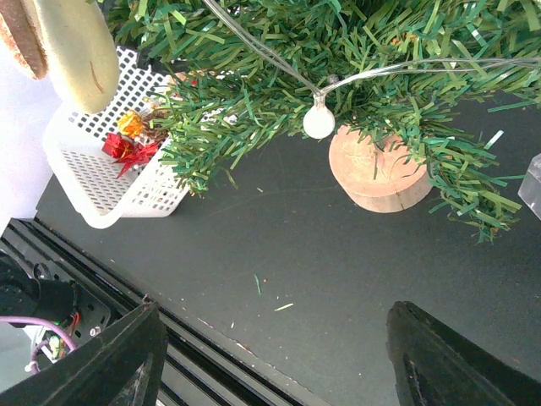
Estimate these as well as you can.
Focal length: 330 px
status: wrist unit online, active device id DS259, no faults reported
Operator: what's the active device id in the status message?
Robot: DS259
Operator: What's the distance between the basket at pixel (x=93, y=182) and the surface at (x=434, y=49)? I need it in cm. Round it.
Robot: Around 45 cm
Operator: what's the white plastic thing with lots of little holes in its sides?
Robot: it's a basket with some shiny decorations in it.
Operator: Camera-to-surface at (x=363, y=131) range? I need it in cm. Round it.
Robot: Around 19 cm
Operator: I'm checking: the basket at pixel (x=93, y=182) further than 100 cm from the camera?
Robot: No
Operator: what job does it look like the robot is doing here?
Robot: decorating a small christmas tree
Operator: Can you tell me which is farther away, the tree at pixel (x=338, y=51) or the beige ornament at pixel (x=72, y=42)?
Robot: The tree
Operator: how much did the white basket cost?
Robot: can't tell from the photo
